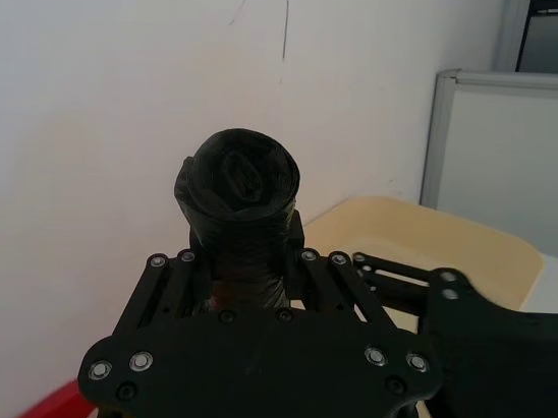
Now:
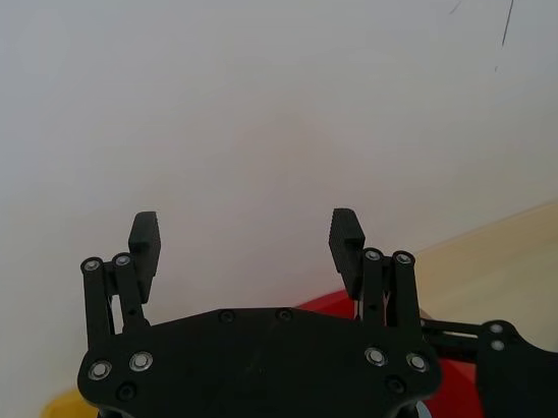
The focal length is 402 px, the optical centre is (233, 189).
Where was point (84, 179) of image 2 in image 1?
out of view
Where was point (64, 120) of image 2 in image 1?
out of view
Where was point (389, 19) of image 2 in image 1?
[167, 28]
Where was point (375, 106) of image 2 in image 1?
[162, 124]
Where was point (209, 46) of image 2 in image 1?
out of view
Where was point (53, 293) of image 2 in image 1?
out of view
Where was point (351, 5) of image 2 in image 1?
[118, 7]
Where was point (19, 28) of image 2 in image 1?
out of view
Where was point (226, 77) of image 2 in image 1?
out of view
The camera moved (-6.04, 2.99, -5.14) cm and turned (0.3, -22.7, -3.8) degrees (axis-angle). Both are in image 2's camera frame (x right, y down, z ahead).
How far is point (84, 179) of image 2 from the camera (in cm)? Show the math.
In image 1: out of view, so can't triangulate
Estimated depth ≈ 31.4 cm
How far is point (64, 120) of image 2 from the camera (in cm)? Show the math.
In image 1: out of view, so can't triangulate
Estimated depth ≈ 29.6 cm
